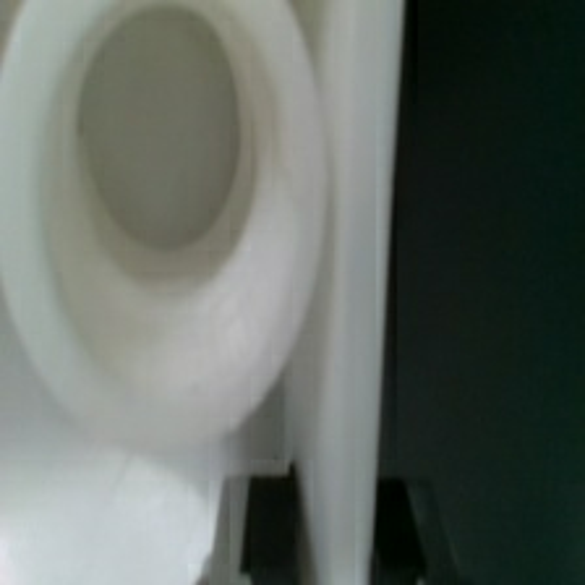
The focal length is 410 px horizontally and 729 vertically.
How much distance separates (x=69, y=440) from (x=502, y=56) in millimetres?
95

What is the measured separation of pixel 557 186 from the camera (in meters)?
0.10

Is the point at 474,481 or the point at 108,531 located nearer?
the point at 108,531

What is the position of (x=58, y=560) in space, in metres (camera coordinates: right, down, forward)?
(-0.038, 0.025, 0.066)

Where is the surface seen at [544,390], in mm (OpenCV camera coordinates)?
(73, 17, 121)

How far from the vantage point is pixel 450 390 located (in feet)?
0.35

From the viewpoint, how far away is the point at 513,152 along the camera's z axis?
0.317 feet

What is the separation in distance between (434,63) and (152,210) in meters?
0.06

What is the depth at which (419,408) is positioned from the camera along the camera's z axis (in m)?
0.10

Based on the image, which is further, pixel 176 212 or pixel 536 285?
pixel 536 285

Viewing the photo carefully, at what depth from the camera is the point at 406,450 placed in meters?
0.10

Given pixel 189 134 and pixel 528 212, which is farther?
pixel 528 212

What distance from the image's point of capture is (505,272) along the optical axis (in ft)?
0.34

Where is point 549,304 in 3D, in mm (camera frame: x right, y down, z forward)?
(69, 3, 113)

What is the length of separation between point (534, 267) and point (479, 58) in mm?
39

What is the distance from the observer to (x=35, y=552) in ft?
0.22

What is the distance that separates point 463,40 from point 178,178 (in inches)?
2.33

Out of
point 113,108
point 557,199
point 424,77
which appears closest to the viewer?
point 113,108

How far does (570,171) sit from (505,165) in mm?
21

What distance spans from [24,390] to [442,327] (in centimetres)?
8.7

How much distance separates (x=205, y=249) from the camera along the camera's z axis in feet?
0.23

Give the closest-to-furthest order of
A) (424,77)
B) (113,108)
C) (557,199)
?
(113,108), (424,77), (557,199)

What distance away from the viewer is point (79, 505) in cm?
6.5
